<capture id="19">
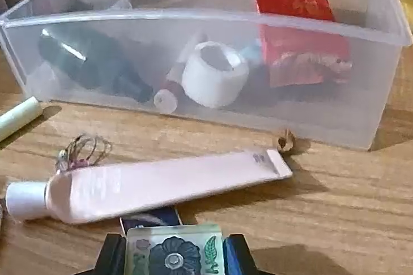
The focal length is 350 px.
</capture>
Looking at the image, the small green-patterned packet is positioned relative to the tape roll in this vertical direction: down.
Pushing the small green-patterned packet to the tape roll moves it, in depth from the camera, farther
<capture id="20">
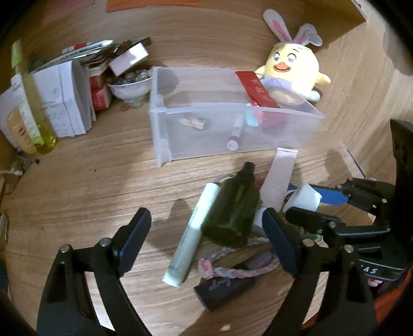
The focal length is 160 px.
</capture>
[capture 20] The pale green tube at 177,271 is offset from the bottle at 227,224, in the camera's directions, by 0.04 m left, 0.04 m down and 0.00 m back.
